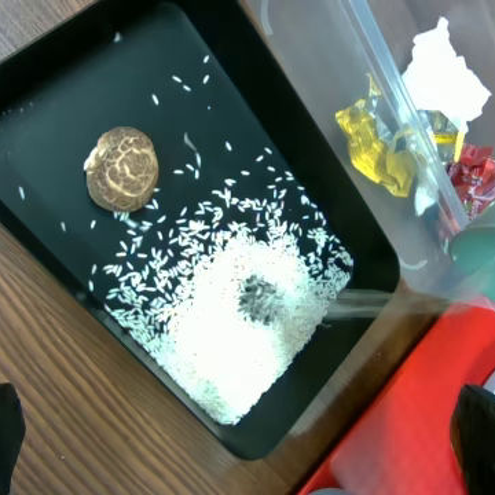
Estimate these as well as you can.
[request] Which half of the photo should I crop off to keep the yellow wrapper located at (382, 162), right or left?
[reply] Left
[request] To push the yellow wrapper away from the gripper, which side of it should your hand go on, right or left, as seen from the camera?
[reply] Left
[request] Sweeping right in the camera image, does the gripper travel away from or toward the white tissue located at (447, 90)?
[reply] Toward
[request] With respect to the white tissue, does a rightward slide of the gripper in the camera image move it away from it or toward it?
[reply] Toward it
